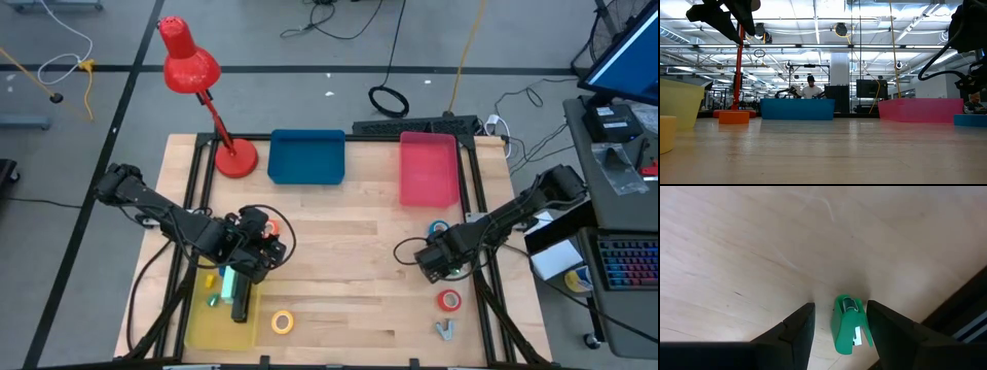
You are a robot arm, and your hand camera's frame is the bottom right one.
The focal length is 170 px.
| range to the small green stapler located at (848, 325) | 93 mm |
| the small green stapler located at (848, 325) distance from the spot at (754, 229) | 69 mm |
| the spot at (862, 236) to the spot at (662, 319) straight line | 114 mm |
